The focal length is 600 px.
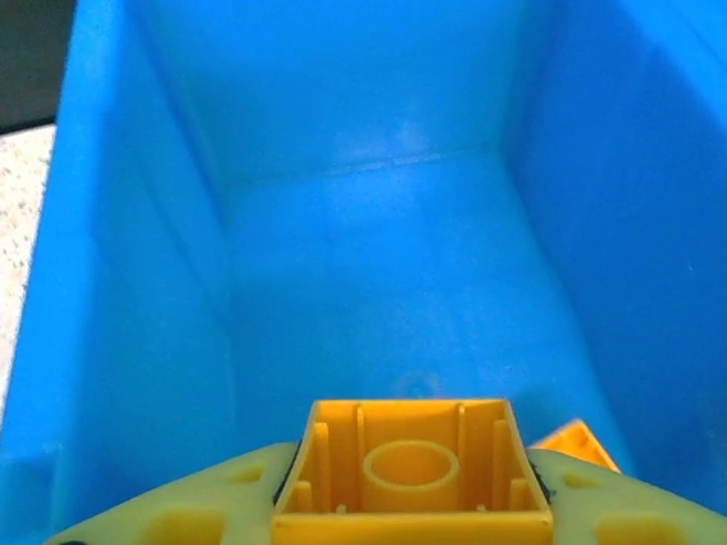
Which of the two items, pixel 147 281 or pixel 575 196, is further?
pixel 575 196

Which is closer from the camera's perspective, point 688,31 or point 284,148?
point 688,31

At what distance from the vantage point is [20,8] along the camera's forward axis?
26.4cm

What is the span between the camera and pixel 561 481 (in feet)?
0.25

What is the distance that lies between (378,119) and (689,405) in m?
0.16

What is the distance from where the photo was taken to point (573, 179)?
0.20 metres

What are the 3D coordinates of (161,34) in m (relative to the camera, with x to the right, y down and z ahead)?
(-0.066, -0.078, 0.196)

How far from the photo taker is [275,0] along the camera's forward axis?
0.20 m

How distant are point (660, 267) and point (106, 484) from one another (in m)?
0.14

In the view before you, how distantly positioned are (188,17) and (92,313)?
12.9 cm

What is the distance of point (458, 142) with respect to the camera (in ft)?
0.86

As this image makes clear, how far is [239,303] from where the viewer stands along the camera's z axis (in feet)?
0.76

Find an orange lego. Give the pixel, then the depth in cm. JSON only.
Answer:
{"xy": [411, 541], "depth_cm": 6.1}

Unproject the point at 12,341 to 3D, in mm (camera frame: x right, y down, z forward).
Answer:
(-131, 26, 232)

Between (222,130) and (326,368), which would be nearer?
(326,368)

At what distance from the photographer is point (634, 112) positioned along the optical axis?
6.13 inches

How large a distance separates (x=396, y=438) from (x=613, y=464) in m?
0.11

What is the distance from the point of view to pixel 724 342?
0.13 metres
